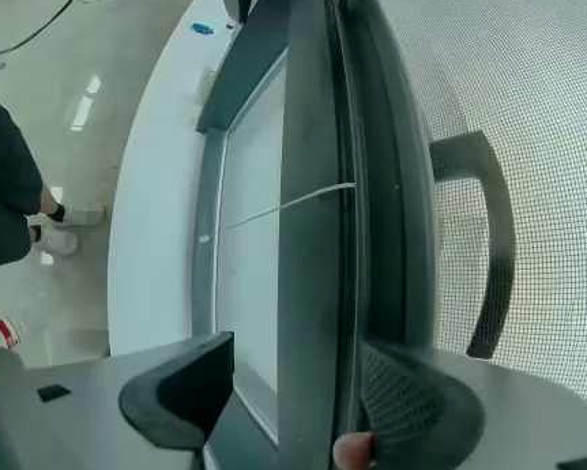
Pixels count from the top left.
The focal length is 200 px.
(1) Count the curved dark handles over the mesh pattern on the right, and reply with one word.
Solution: One
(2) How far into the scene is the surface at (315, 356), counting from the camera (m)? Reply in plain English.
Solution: It's roughly 0.112 meters from the lens.
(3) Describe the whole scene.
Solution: A gripper with dark pads is held over a dark-framed object with a pale panel, resting on a white surface. A thin pale strip crosses the frame, and a curved dark handle lies against a fine mesh pattern on the right. Part of a person's legs and a shiny floor are visible on the left.
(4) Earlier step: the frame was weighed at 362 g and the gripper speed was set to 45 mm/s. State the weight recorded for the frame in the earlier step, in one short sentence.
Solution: The frame was recorded as weighing 362 g.
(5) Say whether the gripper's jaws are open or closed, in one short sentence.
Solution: The gripper's jaws are open.
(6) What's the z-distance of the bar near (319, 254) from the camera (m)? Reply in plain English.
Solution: Depth: 0.117 meters.
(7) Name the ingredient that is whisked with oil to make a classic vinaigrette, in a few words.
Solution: Vinegar, often wine vinegar
